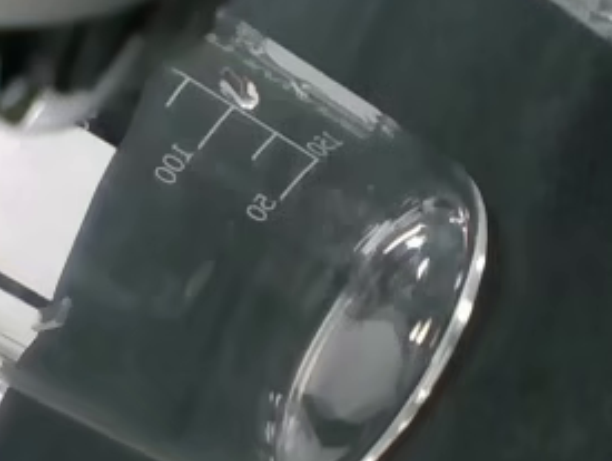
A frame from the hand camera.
Which sits in front relative to the camera, point 553,417 or point 348,330?
point 553,417
I need to know which is nearer the camera, point 343,450 or point 47,444.
point 343,450
What's the camera depth reading for point 297,103? Use cm. Write numbers in words.
twenty centimetres
What is the depth value of point 154,386? Use cm. Write numbers in words.
twenty centimetres
Give the depth of point 18,290 relative to the camera. Use cm. Write numbers in words.
nineteen centimetres
